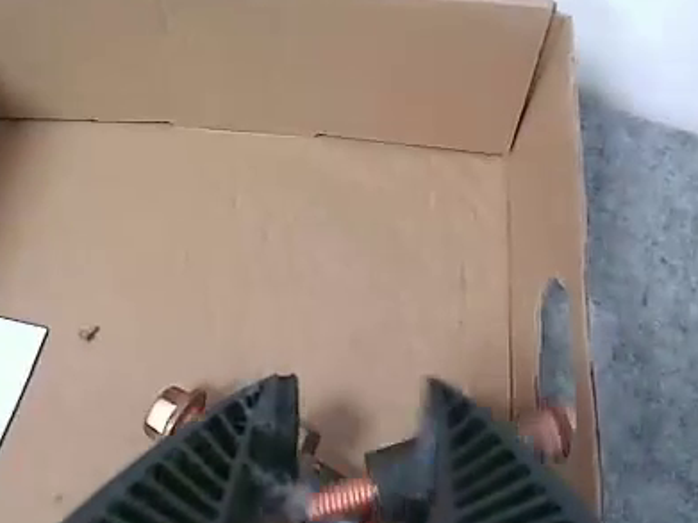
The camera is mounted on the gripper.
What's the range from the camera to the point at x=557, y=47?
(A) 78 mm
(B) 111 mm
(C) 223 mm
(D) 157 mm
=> C
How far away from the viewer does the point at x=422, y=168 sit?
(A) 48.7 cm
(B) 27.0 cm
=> B
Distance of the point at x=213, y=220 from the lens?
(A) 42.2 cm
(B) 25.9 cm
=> B
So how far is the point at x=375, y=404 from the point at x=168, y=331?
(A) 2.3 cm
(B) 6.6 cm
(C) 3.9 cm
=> B
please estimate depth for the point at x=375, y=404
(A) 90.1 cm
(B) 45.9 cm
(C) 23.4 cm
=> C
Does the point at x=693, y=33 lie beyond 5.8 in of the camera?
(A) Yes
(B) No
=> A
